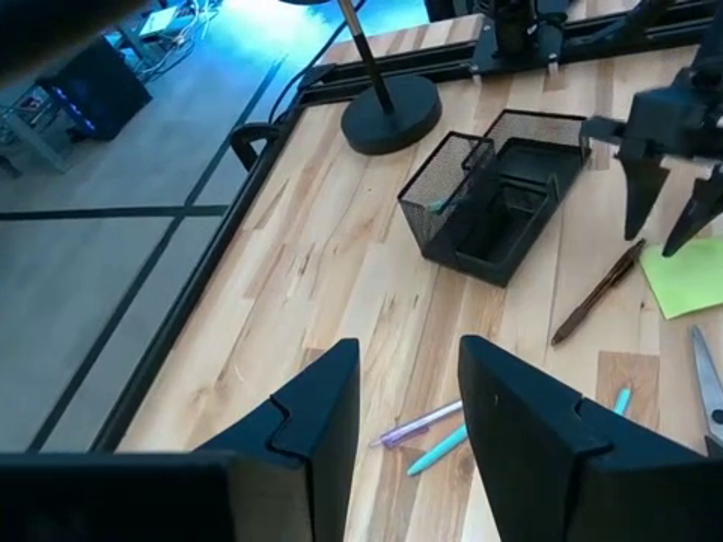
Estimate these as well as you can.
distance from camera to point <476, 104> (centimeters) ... 69.7
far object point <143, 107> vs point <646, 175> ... point <143, 107>
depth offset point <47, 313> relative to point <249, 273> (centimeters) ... 165.6
